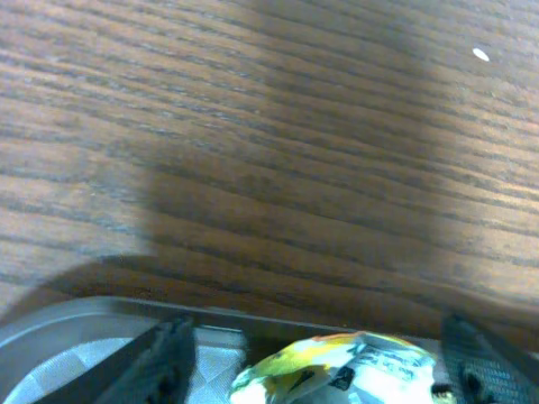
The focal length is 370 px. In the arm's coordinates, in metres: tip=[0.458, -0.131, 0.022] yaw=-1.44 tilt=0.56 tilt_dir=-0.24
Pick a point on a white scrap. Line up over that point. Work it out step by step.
White scrap: at (477, 51)
Where the gripper would land: (292, 307)
Offset right in the image ≈ 0.072 m
Offset up in the image ≈ 0.096 m
Image right, in the arm's axes = (cos(yaw), sin(yaw)) = (cos(-1.44), sin(-1.44)) = (0.130, -0.991)
Image up, in the arm's axes = (-sin(yaw), cos(yaw)) = (0.991, 0.130)
Move = offset right × image right + offset up × image up = 0.072 × (0.130, -0.991) + 0.096 × (0.991, 0.130) = (0.104, -0.059) m
New position = tip + move = (0.458, -0.131) + (0.104, -0.059) = (0.562, -0.190) m
Length of the move = √(0.104² + (-0.059)²) = 0.120 m
Lined up before the move (within 0.02 m)? 0.120 ≥ 0.02, so no
